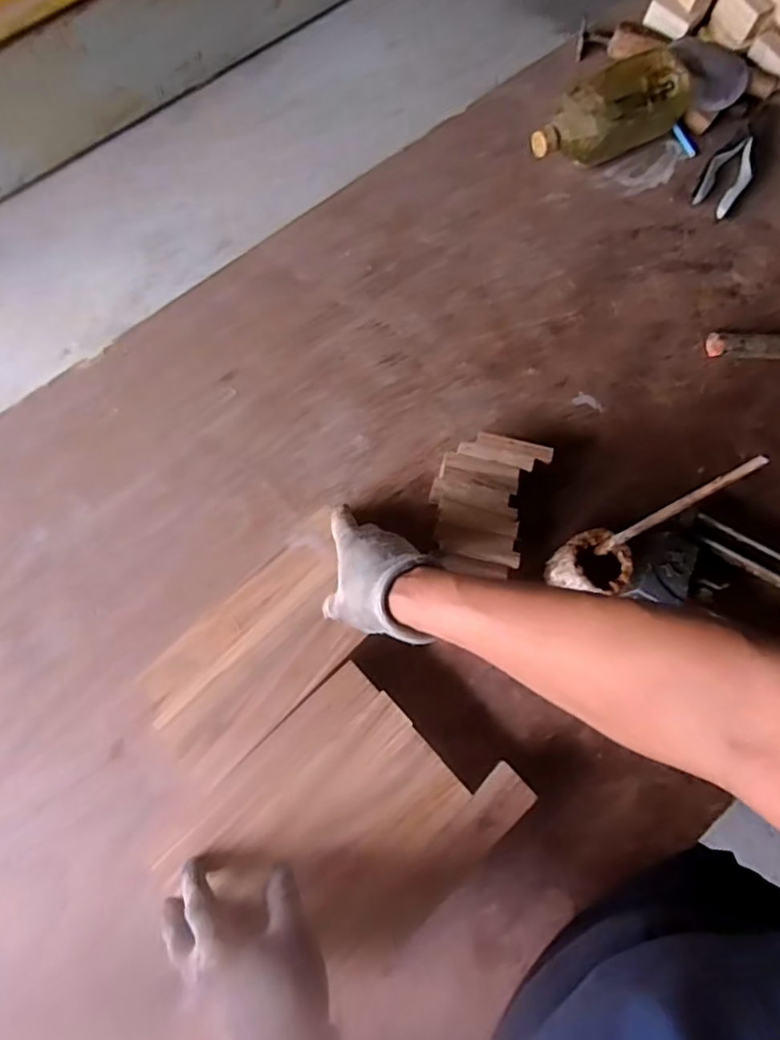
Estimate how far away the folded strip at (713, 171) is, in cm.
78.0
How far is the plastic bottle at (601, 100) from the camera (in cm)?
76.3
